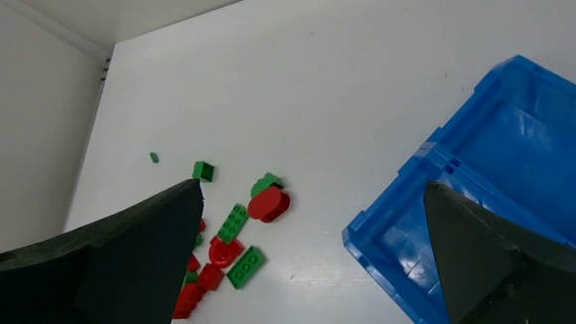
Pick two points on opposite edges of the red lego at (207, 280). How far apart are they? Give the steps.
True size: about 3.6 cm
Opposite edges: (203, 288), (216, 268)
Size in pixels = sqrt((216 - 203)^2 + (288 - 268)^2) = 24 px
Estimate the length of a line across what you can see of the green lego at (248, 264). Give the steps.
True size: about 6.6 cm
Opposite edges: (231, 283), (260, 251)
Size in pixels = sqrt((260 - 231)^2 + (283 - 251)^2) = 43 px
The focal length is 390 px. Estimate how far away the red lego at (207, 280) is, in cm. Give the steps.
Distance from the camera = focal length * true size / size in pixels = 390 * 3.6 / 24 = 58.5 cm
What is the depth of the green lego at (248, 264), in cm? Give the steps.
Distance from the camera = focal length * true size / size in pixels = 390 * 6.6 / 43 = 59.9 cm
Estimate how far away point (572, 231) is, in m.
0.459
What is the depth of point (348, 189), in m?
0.597
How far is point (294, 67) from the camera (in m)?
0.732
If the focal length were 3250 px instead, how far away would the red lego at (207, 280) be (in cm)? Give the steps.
Distance from the camera = focal length * true size / size in pixels = 3250 * 3.6 / 24 = 487.5 cm
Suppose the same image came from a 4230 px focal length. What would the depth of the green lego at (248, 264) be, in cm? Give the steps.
Distance from the camera = focal length * true size / size in pixels = 4230 * 6.6 / 43 = 649.3 cm
